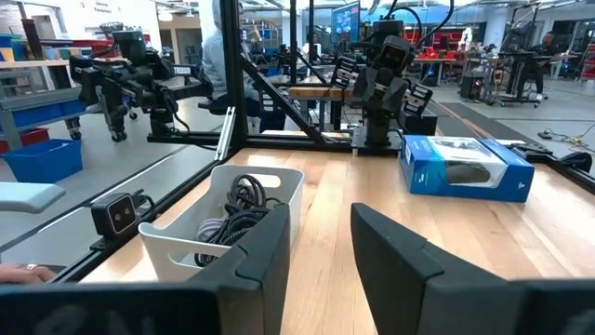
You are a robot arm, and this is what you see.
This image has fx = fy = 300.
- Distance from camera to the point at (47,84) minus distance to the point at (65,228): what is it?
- 1.18 m
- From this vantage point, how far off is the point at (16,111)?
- 2.85 m
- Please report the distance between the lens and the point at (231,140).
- 0.80 m
